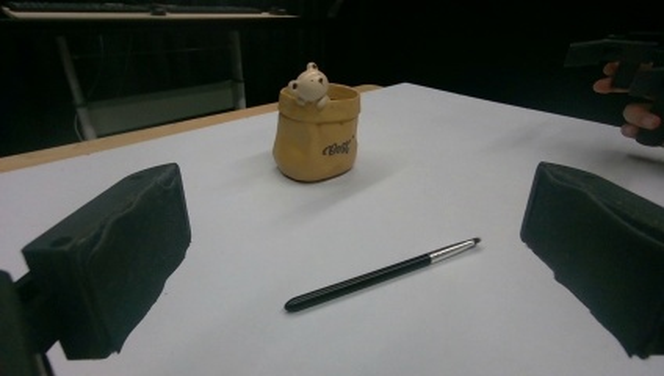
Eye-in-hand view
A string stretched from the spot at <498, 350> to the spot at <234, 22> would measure 52 inches.
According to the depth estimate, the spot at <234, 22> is 48 inches from the camera.
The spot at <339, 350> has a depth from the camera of 7 inches.
